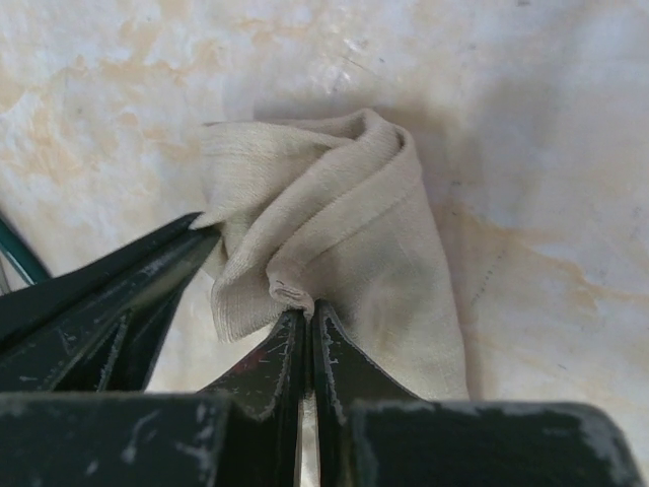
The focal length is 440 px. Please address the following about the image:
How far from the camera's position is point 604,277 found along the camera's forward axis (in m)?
0.127

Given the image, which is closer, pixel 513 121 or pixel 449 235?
pixel 513 121

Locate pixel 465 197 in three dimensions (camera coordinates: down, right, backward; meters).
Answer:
(-0.014, 0.044, -0.138)

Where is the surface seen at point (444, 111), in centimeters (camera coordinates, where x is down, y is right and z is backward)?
(-3.9, 3.6, -13.1)

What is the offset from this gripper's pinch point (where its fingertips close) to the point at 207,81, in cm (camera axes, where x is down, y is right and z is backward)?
(-8.5, -4.1, -2.2)

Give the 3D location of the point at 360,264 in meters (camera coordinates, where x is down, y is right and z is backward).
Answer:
(0.007, 0.011, -0.139)

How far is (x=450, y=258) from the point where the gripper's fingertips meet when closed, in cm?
5.0

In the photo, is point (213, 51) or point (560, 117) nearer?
point (560, 117)

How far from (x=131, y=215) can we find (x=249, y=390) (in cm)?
18.6

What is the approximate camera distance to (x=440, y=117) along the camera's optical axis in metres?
0.132

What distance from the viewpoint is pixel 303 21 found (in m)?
0.142

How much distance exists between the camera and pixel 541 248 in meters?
0.132

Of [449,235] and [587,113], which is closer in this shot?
[587,113]

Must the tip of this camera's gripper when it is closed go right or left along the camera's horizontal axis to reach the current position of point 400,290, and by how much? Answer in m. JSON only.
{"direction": "right", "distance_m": 0.029}

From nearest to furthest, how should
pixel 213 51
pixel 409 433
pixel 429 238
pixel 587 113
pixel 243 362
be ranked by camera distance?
pixel 409 433 < pixel 243 362 < pixel 587 113 < pixel 429 238 < pixel 213 51

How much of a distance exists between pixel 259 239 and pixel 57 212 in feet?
0.657

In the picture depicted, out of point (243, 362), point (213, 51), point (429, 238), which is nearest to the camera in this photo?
point (243, 362)

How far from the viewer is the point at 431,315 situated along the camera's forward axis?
0.478 feet

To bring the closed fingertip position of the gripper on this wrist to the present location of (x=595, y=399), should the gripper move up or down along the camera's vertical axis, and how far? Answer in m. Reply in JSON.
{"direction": "down", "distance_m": 0.030}

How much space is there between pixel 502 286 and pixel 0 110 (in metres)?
0.291

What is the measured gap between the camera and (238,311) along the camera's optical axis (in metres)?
0.144

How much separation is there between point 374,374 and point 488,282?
0.254 ft

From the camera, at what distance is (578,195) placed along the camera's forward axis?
12.2 centimetres

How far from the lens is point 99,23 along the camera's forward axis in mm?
188

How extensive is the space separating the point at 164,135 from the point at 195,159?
0.019 meters

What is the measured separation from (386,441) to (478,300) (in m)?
0.128

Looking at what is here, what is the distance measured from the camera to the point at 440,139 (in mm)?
135
